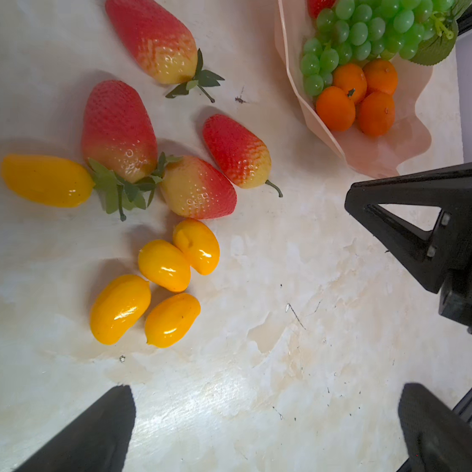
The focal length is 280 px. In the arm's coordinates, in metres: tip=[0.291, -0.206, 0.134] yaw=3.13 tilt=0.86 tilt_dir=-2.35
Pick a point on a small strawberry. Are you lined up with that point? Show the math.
Small strawberry: pixel (160, 43)
Going straight down, the gripper lands at: (158, 345)
Error right in the picture ≈ -0.011 m
Error up in the picture ≈ 0.173 m
Picture right, in the arm's axes = (cos(yaw), sin(yaw)) = (cos(3.13), sin(3.13)) = (-1.000, 0.012)
Picture up, in the arm's axes = (-sin(yaw), cos(yaw)) = (-0.012, -1.000)
Move = error right × picture right + error up × picture up = -0.011 × (-1.000, 0.012) + 0.173 × (-0.012, -1.000) = (0.009, -0.173) m
New position = tip + move = (0.291, -0.206) + (0.009, -0.173) = (0.300, -0.379) m
Distance to move = √(0.009² + (-0.173)²) = 0.173 m
Lined up (within 0.02 m)? 0.173 ≥ 0.02, so no
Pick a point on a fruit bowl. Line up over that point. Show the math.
Fruit bowl: pixel (374, 157)
Going straight down, the gripper lands at: (158, 345)
Error right in the picture ≈ 0.216 m
Error up in the picture ≈ 0.159 m
Picture right, in the arm's axes = (cos(yaw), sin(yaw)) = (cos(3.13), sin(3.13)) = (-1.000, 0.012)
Picture up, in the arm's axes = (-sin(yaw), cos(yaw)) = (-0.012, -1.000)
Move = error right × picture right + error up × picture up = 0.216 × (-1.000, 0.012) + 0.159 × (-0.012, -1.000) = (-0.218, -0.156) m
New position = tip + move = (0.291, -0.206) + (-0.218, -0.156) = (0.073, -0.362) m
Distance to move = √((-0.218)² + (-0.156)²) = 0.268 m
Already lined up (within 0.02 m)? 0.268 ≥ 0.02, so no
